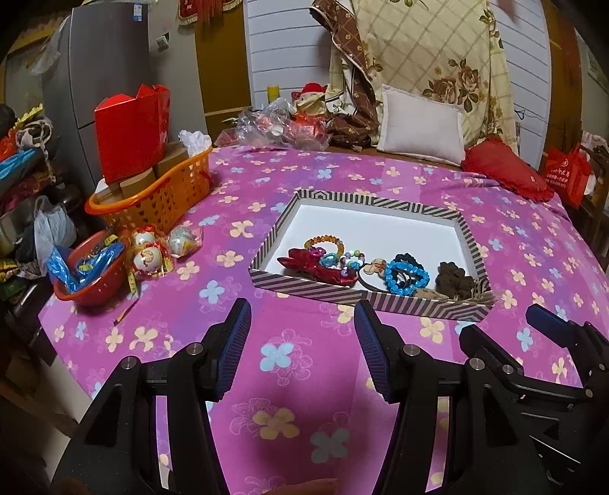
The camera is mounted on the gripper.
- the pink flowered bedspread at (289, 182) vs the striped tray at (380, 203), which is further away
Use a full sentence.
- Of the pink flowered bedspread at (289, 182) and the striped tray at (380, 203), the one farther from the camera is the pink flowered bedspread.
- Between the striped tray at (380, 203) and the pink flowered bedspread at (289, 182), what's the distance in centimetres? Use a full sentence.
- The 3D distance between the striped tray at (380, 203) and the pink flowered bedspread at (289, 182) comes to 25.1 centimetres.
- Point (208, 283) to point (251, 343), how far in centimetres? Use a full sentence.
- The distance from point (208, 283) to point (251, 343) is 12.4 centimetres.
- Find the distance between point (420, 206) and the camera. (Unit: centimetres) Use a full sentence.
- Point (420, 206) lies at roughly 39.7 centimetres from the camera.
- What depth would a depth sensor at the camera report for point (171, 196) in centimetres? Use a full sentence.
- Seen from the camera, point (171, 196) lies at a depth of 43.3 centimetres.
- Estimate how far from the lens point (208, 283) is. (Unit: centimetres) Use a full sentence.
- The estimated depth of point (208, 283) from the camera is 32.7 centimetres.
